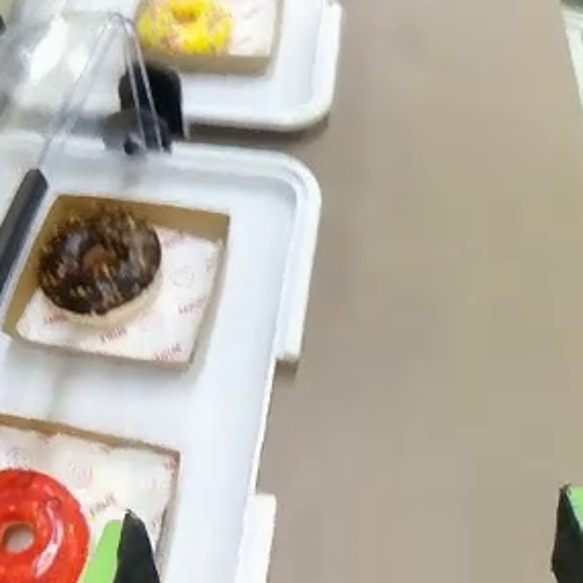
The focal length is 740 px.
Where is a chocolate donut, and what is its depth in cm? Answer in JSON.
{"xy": [99, 262], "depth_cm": 52.2}
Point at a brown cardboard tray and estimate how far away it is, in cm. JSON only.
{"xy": [203, 223], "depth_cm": 55.3}
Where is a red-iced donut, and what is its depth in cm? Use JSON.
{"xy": [27, 581], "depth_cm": 39.8}
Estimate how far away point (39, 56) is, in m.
0.448
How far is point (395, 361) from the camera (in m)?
0.527
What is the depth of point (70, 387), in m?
0.499
